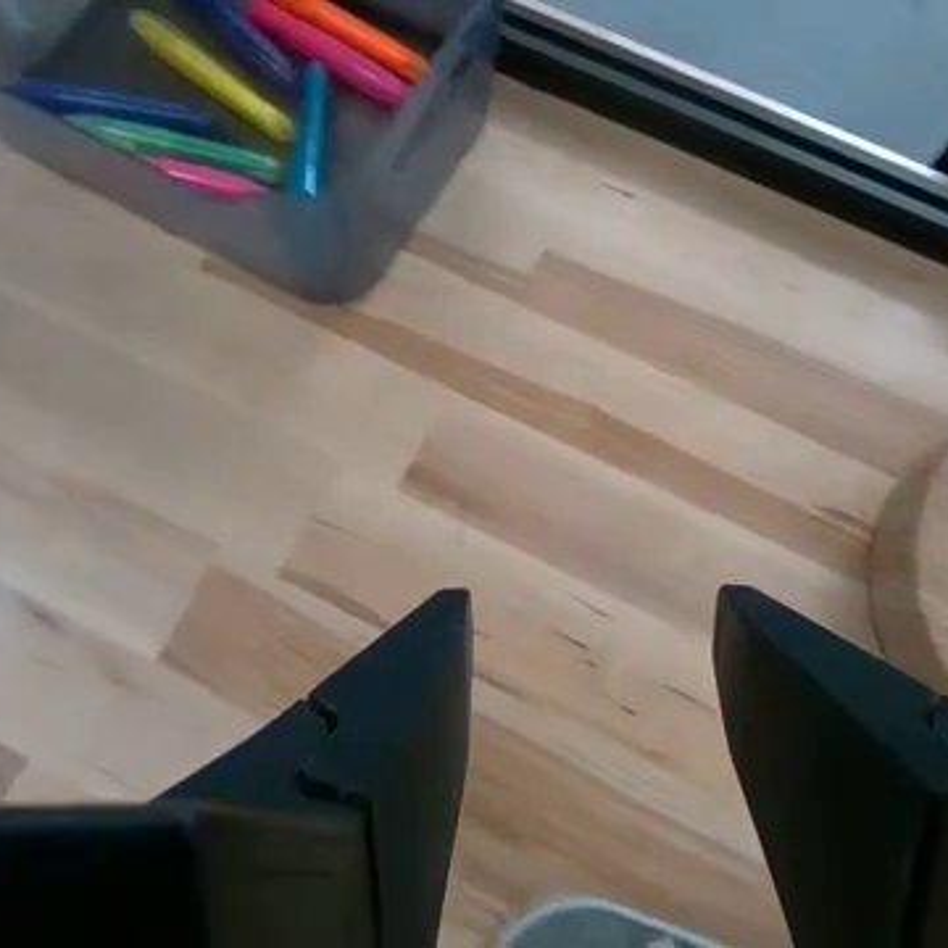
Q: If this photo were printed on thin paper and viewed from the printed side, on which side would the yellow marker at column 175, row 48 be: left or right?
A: left
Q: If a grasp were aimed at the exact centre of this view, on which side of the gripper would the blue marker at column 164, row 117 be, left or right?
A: left
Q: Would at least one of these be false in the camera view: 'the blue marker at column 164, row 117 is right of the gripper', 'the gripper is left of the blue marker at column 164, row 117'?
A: yes
